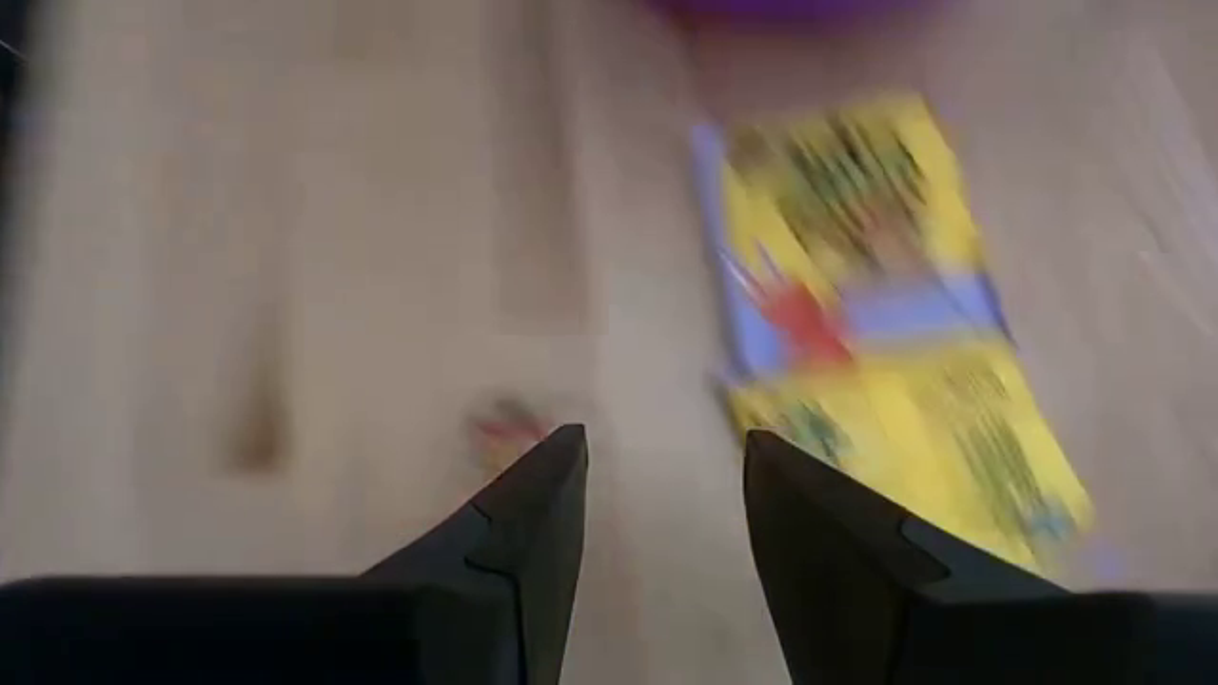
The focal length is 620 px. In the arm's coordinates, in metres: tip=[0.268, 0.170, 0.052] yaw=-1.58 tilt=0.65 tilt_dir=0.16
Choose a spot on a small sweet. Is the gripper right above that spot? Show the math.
Small sweet: pixel (505, 429)
Where the gripper would land: (681, 475)
Gap right in the picture: about -0.048 m
Gap up in the picture: about 0.013 m
Picture right, in the arm's axes = (cos(yaw), sin(yaw)) = (cos(-1.58), sin(-1.58)) = (-0.009, -1.000)
Picture up, in the arm's axes = (-sin(yaw), cos(yaw)) = (1.000, -0.009)
Move = gap right * picture right + gap up * picture up = -0.048 * (-0.009, -1.000) + 0.013 * (1.000, -0.009) = (0.013, 0.048) m
Goal = tip + move = (0.268, 0.170) + (0.013, 0.048) = (0.281, 0.218) m
Distance to move = sqrt(0.013^2 + 0.048^2) = 0.050 m
Lined up (within 0.02 m)? 0.050 >= 0.02, so no
